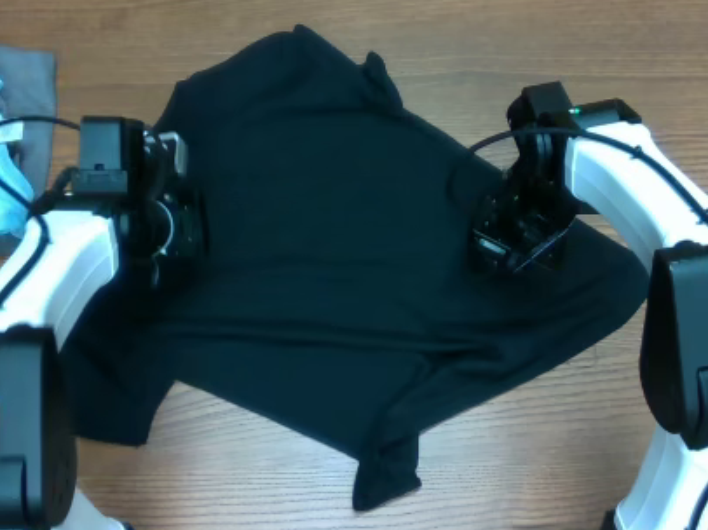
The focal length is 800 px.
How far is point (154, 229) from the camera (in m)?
0.77
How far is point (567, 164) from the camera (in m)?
0.67
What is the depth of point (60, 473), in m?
0.48
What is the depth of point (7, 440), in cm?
45.2
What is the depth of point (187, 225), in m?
0.82
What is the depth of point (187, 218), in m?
0.82
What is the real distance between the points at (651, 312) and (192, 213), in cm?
46.5
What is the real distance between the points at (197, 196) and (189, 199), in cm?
1.0
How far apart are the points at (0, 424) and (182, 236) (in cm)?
38.6
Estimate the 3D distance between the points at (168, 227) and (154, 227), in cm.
2.7
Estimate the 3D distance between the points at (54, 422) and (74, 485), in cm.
5.9
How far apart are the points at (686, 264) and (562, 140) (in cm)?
20.2
